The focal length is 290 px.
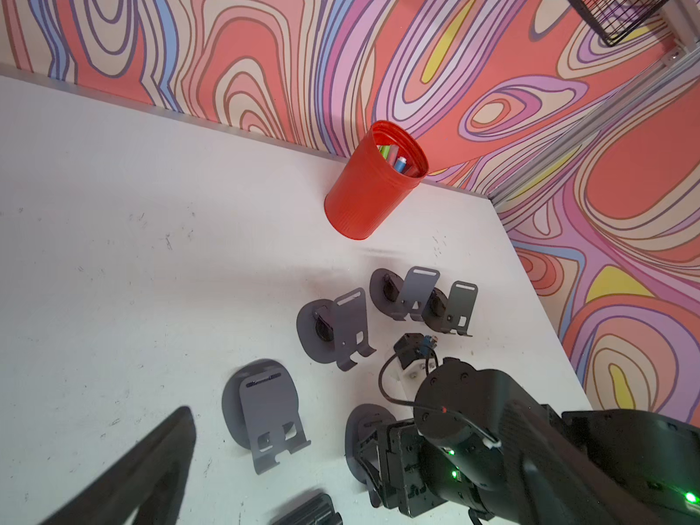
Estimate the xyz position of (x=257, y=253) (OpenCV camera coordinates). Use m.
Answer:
(-0.133, -0.012, 0.411)

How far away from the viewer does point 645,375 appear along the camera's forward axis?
0.629m

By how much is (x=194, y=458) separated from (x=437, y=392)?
23.7 centimetres

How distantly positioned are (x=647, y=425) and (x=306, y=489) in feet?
0.962

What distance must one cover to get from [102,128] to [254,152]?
0.675 feet

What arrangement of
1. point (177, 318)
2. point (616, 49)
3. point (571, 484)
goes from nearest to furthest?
point (571, 484) → point (177, 318) → point (616, 49)

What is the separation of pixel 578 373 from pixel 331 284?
26.35 inches

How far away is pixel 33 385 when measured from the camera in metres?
0.244

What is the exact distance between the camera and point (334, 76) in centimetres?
49.9

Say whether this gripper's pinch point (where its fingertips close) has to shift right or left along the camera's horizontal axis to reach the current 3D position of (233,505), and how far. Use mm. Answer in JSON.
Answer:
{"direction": "left", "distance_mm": 107}

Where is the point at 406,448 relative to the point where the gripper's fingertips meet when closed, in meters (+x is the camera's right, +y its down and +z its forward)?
(0.057, 0.114, 0.185)

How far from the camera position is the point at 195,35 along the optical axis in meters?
0.398

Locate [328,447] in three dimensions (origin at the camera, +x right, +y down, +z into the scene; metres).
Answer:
(-0.026, 0.202, 0.344)

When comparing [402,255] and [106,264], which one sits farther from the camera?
[402,255]

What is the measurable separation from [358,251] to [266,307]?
0.192 metres

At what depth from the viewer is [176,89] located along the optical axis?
44.5 centimetres

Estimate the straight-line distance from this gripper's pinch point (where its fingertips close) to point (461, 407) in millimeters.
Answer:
152

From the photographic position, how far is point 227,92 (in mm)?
470

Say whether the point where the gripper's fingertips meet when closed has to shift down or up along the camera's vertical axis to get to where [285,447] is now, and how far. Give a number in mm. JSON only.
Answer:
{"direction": "down", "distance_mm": 130}

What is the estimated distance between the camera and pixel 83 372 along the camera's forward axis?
10.39 inches

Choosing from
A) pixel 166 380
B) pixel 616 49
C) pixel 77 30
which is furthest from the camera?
pixel 616 49

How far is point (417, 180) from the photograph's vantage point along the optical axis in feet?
1.373

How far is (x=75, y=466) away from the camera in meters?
0.237

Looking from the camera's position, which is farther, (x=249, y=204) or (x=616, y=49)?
(x=616, y=49)

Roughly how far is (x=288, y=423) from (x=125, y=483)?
283 mm

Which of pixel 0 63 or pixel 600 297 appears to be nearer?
pixel 0 63

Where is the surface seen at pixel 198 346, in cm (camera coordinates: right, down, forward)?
(-17.0, 8.7, 32.2)
